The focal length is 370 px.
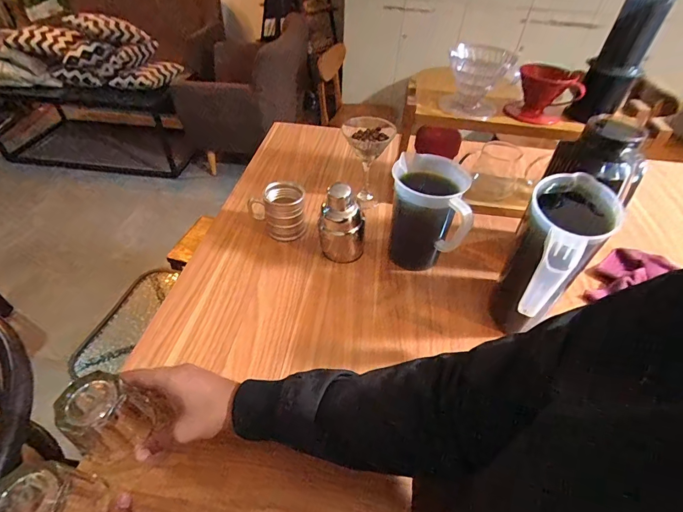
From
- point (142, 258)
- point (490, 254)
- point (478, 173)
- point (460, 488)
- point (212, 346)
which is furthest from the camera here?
point (142, 258)

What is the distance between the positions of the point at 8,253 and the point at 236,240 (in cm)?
184.3

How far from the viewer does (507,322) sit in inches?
22.85

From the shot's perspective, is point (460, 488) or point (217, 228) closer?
point (460, 488)

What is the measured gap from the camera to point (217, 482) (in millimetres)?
441

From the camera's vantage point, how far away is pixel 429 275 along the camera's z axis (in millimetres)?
644

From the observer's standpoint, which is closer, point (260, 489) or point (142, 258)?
point (260, 489)

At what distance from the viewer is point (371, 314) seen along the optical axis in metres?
0.582

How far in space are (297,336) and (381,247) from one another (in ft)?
0.760

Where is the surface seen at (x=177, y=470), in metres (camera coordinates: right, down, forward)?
(-0.201, 0.262, 0.449)

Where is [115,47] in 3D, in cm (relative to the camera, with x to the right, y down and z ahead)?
(-136.5, -125.9, 220.7)

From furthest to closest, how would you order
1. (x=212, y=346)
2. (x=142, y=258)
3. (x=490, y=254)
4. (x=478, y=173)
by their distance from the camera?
(x=142, y=258) → (x=478, y=173) → (x=490, y=254) → (x=212, y=346)

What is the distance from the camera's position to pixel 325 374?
427 mm

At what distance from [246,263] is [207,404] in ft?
0.914

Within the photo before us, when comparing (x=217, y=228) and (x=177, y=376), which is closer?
(x=177, y=376)

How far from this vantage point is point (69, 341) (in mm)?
1811

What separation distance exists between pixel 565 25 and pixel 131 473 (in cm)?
288.6

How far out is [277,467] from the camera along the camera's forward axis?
0.450 metres

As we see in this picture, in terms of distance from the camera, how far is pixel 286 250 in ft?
2.242

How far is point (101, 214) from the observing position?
2.181 metres

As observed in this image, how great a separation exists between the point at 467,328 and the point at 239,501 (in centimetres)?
38.4

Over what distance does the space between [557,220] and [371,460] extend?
52.6cm

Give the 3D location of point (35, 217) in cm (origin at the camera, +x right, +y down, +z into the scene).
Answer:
(-168.4, -21.0, 201.4)
